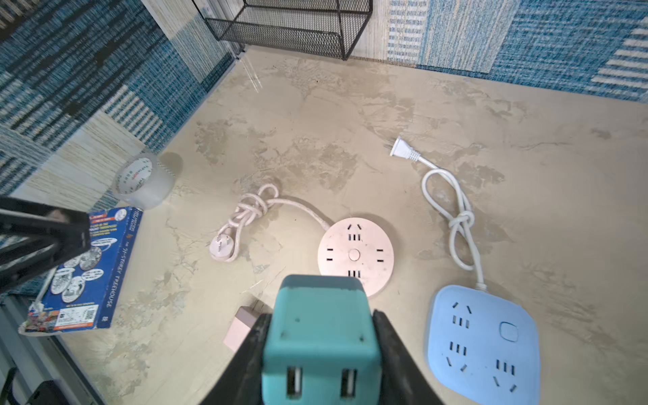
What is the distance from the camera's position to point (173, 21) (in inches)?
20.67

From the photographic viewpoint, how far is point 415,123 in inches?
15.90

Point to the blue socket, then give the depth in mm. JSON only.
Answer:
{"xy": [483, 347], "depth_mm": 233}

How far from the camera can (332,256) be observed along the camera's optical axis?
0.306 metres

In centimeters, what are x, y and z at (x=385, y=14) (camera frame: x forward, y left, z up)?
(43.5, -12.5, 33.1)

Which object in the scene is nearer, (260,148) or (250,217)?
(250,217)

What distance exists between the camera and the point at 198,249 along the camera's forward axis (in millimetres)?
390

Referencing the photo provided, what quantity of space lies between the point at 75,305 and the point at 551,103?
0.817 meters

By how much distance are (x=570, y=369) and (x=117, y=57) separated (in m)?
0.827

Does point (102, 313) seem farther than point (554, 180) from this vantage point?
Yes

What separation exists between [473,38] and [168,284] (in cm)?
64.8

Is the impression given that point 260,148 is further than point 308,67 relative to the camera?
No

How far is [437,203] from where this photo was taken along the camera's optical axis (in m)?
0.334

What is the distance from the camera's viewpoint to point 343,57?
0.389m

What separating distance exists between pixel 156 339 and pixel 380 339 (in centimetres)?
40.1

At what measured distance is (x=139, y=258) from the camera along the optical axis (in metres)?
0.407

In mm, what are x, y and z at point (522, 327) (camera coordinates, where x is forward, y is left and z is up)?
(233, -207, -123)

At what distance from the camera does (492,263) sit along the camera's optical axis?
28.9 cm

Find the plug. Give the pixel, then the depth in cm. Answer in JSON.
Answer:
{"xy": [317, 315], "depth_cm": 8.7}
